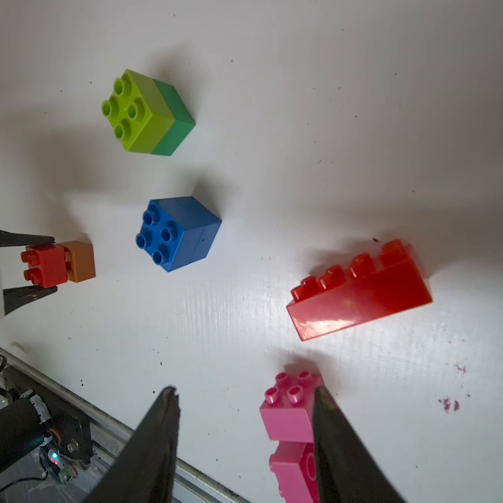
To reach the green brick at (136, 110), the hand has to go left.
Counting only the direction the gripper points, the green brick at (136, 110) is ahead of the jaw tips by 0.11m.
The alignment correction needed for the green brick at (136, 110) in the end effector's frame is 0.06m left and 0.08m up.
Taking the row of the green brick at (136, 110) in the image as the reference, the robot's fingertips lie below it.
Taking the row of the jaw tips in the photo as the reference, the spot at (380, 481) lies below it.
